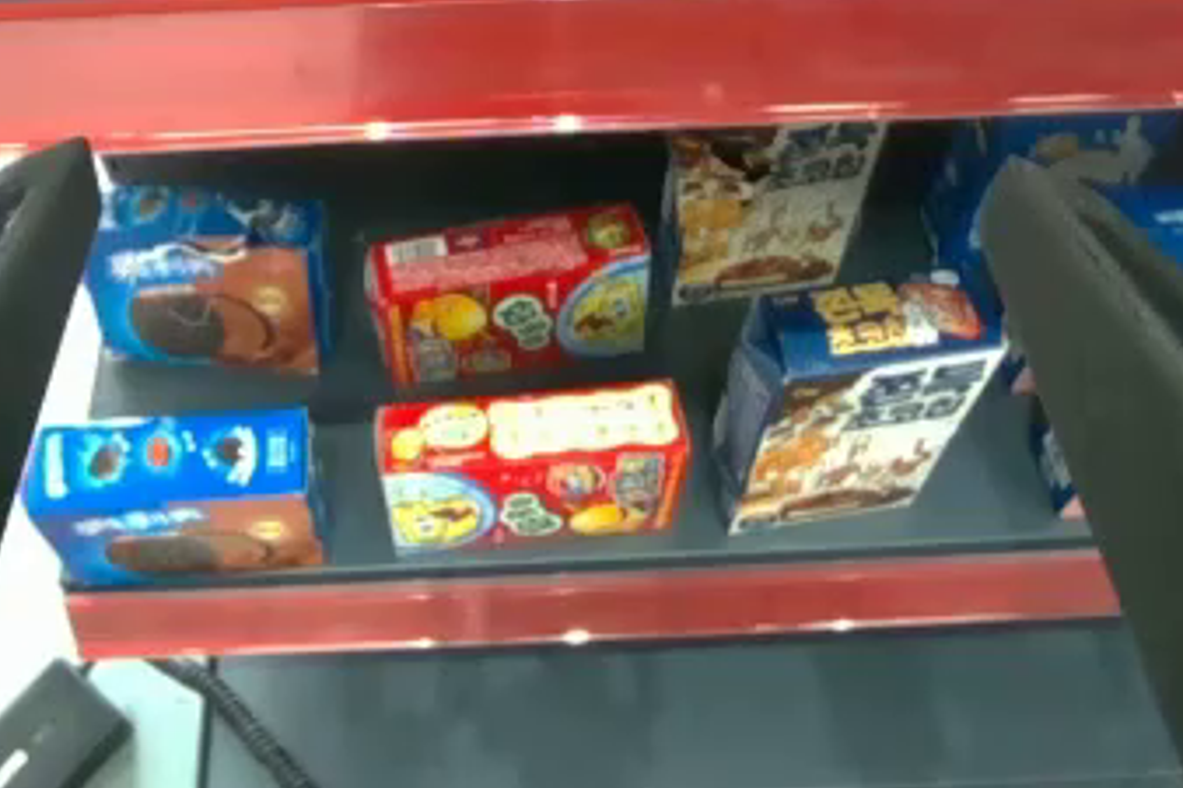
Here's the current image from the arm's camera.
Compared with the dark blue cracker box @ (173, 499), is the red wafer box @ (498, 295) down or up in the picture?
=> Up
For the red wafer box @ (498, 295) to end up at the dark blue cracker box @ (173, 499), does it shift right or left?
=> Left
